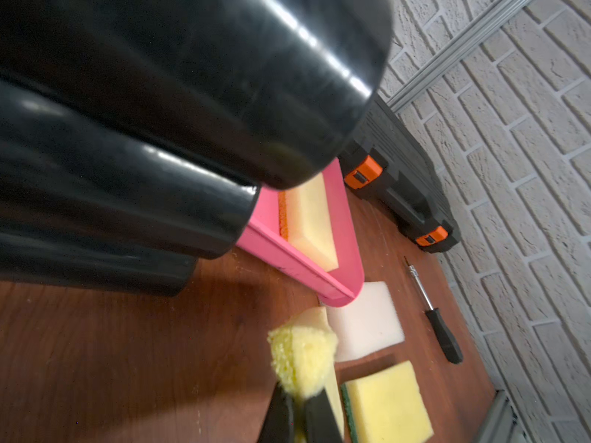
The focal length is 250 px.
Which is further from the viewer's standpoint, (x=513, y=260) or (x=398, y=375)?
(x=513, y=260)

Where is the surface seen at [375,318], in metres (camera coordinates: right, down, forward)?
(0.089, 0.102, 0.274)

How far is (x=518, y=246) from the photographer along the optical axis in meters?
0.523

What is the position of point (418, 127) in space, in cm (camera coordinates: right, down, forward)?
(35.1, -24.9, 71.3)

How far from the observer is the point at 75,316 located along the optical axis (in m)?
0.135

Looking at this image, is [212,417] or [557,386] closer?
[212,417]

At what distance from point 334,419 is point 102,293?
148mm

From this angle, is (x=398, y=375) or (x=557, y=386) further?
(x=557, y=386)

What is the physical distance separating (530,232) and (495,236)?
58mm

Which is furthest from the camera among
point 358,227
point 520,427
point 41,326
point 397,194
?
point 520,427

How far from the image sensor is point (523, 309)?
504mm

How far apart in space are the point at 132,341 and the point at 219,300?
0.191 feet

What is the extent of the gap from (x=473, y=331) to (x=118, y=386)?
68.0 centimetres

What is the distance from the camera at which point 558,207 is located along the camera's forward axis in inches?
19.12

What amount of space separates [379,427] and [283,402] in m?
0.206

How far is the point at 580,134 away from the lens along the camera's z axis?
478 millimetres

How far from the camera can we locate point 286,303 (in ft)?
0.759

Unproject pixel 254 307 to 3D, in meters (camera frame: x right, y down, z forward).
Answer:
(-0.034, 0.067, 0.206)

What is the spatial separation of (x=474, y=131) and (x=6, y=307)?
796mm

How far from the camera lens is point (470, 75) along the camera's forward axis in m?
0.632

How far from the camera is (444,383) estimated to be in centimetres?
36.7

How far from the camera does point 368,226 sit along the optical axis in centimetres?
41.4

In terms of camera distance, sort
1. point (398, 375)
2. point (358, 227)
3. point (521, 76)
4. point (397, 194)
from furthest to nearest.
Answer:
1. point (521, 76)
2. point (397, 194)
3. point (358, 227)
4. point (398, 375)
